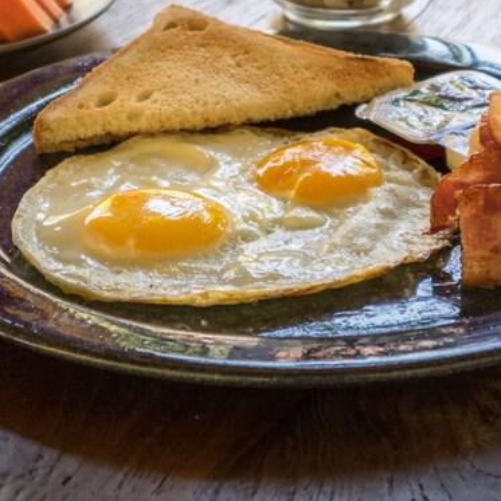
(1) Quick sanity check: the dark ceramic plate @ (316, 328) more than 1.5 m out from the camera? (yes/no)
Solution: No
(2) Camera distance of the slice of toast @ (208, 82)? Use m. Leave out the unit.
Solution: 0.870
(3) What is the distance between the camera and the surface at (118, 101)? Use m. Leave out the unit.
Solution: 0.852
(4) Where along the depth axis is the plate of breakfast food @ (296, 207), counting from the camera? Use m. Leave out the unit.
Solution: 0.788
(5) Would you say the surface at (108, 89) is behind the surface at (106, 285), depth-wise, from the camera's view? (yes/no)
Solution: Yes
